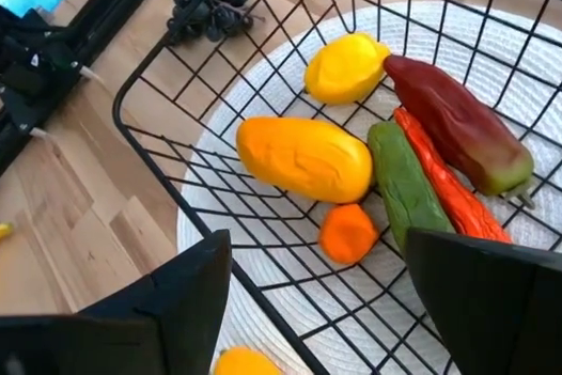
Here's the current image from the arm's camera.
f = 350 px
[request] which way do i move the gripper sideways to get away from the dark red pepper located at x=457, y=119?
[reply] Left.
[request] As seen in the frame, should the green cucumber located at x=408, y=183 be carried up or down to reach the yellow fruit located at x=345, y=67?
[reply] Up.
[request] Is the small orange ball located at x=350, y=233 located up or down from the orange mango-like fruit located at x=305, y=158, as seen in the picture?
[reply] Down.
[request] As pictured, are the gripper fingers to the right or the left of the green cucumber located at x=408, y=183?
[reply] Left.
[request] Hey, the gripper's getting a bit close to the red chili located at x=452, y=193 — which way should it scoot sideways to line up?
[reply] Right.
